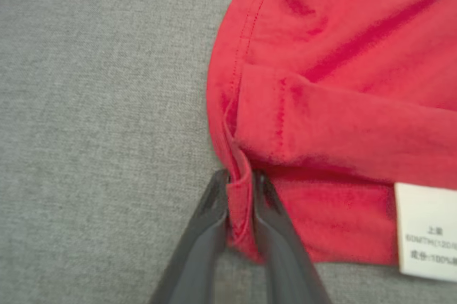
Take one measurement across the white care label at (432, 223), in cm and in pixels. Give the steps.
Physical size ≈ 3.3 cm
Edges: (432, 187), (433, 278)
Size in the image = √((433 − 432)² + (278 − 187)²) = 91 px
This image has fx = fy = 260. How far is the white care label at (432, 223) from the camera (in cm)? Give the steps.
Depth = focal length × physical size ÷ size in the image = 260 × 3.3 ÷ 91 = 9.4 cm
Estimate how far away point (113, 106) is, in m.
0.112
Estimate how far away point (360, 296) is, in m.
0.088
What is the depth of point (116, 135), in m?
0.106
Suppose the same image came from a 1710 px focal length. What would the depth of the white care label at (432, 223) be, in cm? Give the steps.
Depth = focal length × physical size ÷ size in the image = 1710 × 3.3 ÷ 91 = 62.0 cm
